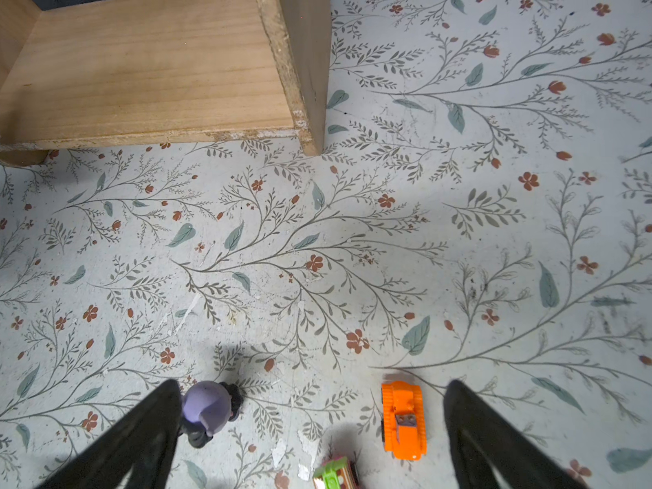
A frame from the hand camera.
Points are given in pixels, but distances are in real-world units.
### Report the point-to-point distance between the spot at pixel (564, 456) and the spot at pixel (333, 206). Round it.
approximately 25 centimetres

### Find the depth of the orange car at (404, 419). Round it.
approximately 19 centimetres

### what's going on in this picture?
a gripper is above a flowery patterned surface with a few small toys near its fingers and a wooden shelf or box at the top left.

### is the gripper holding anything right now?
no, there's nothing held between its fingers.

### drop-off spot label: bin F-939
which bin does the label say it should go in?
bin F-939

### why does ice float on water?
ice is less dense than liquid water, so it floats.

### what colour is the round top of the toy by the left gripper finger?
it's purple.

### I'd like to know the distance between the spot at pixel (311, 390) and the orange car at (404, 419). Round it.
approximately 8 centimetres

